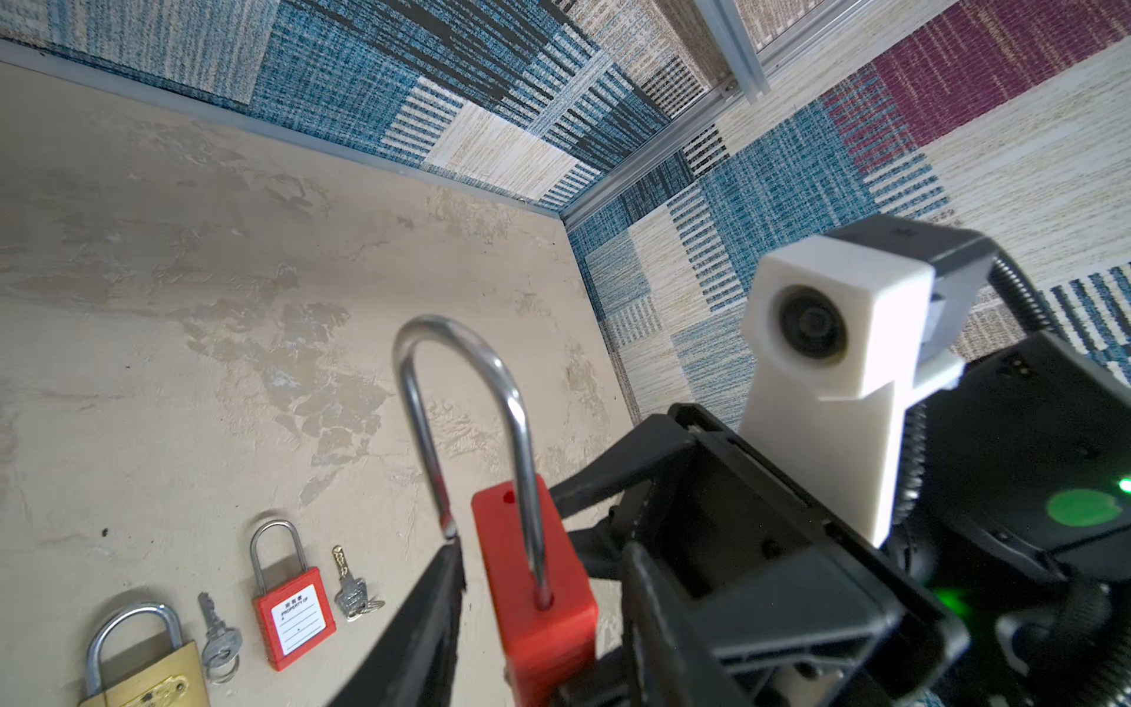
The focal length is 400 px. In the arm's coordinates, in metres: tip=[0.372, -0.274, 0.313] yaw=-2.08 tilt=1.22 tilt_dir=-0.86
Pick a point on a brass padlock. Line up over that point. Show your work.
Brass padlock: pixel (171, 683)
Where the gripper would land: (230, 617)
Gap right in the image ≈ -0.021 m
Gap up in the image ≈ -0.031 m
Image right, in the arm's axes = (cos(yaw), sin(yaw)) = (cos(-2.08), sin(-2.08)) = (-0.487, -0.873)
Image up, in the arm's axes = (-sin(yaw), cos(yaw)) = (0.873, -0.487)
Move = gap right × image right + gap up × image up = -0.021 × (-0.487, -0.873) + (-0.031) × (0.873, -0.487) = (-0.017, 0.033) m
New position = tip + move = (0.372, -0.274) + (-0.017, 0.033) = (0.355, -0.241) m
Length of the move = √((-0.017)² + 0.033²) = 0.037 m
Lined up before moving (within 0.02 m)? 0.037 ≥ 0.02, so no
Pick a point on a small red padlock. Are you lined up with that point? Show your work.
Small red padlock: pixel (292, 610)
Where the gripper would land: (230, 617)
Gap right in the image ≈ 0.031 m
Gap up in the image ≈ 0.005 m
Image right, in the arm's axes = (cos(yaw), sin(yaw)) = (cos(-2.08), sin(-2.08)) = (-0.487, -0.873)
Image up, in the arm's axes = (-sin(yaw), cos(yaw)) = (0.873, -0.487)
Move = gap right × image right + gap up × image up = 0.031 × (-0.487, -0.873) + 0.005 × (0.873, -0.487) = (-0.011, -0.029) m
New position = tip + move = (0.372, -0.274) + (-0.011, -0.029) = (0.361, -0.303) m
Length of the move = √((-0.011)² + (-0.029)²) = 0.031 m
Lined up (within 0.02 m)? 0.031 ≥ 0.02, so no
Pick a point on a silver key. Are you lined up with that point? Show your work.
Silver key: pixel (355, 602)
Where the gripper would land: (230, 617)
Gap right in the image ≈ 0.083 m
Gap up in the image ≈ 0.012 m
Image right, in the arm's axes = (cos(yaw), sin(yaw)) = (cos(-2.08), sin(-2.08)) = (-0.487, -0.873)
Image up, in the arm's axes = (-sin(yaw), cos(yaw)) = (0.873, -0.487)
Move = gap right × image right + gap up × image up = 0.083 × (-0.487, -0.873) + 0.012 × (0.873, -0.487) = (-0.030, -0.078) m
New position = tip + move = (0.372, -0.274) + (-0.030, -0.078) = (0.342, -0.352) m
Length of the move = √((-0.030)² + (-0.078)²) = 0.084 m
Lined up (within 0.02 m)? 0.084 ≥ 0.02, so no
